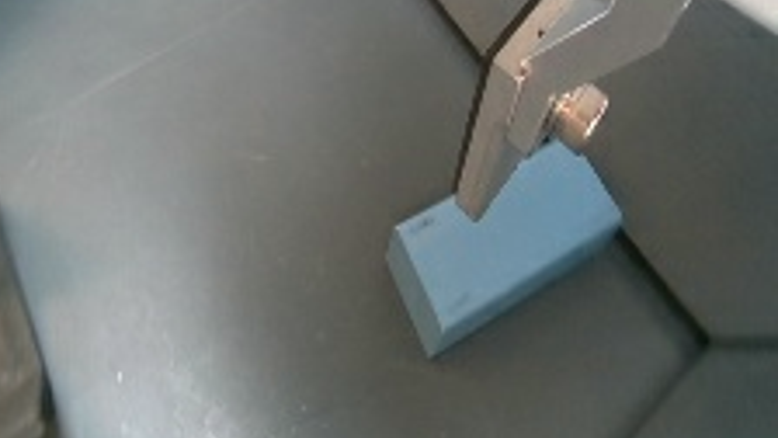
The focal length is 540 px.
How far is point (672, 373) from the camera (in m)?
0.243
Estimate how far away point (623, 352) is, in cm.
24.6
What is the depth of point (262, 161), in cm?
27.7
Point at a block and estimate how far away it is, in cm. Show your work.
Location: (456, 276)
Opposite edges: (405, 297), (596, 177)
Size in the image = √((596 - 405)² + (297 - 177)²) = 226 px
Physical size ≈ 10.2 cm
Depth = focal length · physical size / size in the image = 540 · 10.2 / 226 = 24.4 cm
